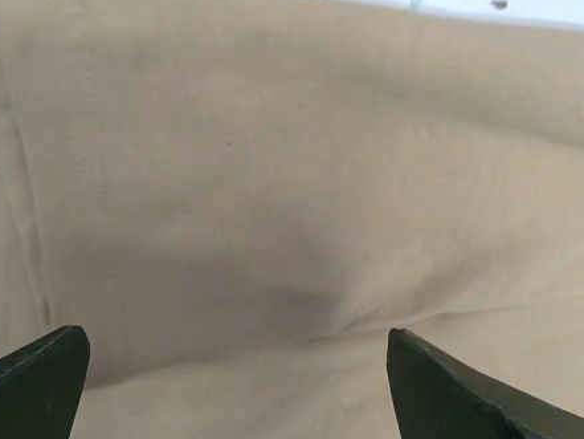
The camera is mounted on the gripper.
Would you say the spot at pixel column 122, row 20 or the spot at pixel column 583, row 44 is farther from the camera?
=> The spot at pixel column 583, row 44, I'd say.
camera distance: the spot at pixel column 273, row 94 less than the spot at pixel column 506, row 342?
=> Yep.
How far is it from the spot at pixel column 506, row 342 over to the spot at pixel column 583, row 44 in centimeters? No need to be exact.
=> Straight line: 11 centimetres.
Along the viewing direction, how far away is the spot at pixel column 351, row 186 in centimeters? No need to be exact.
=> It's roughly 17 centimetres from the lens.
